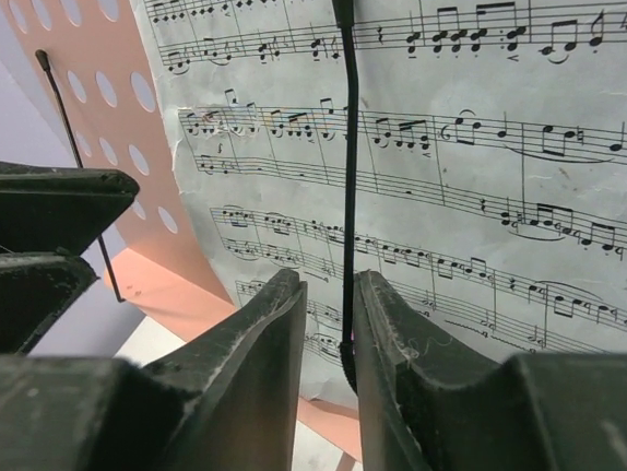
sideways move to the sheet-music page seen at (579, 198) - Right: 2 inches.
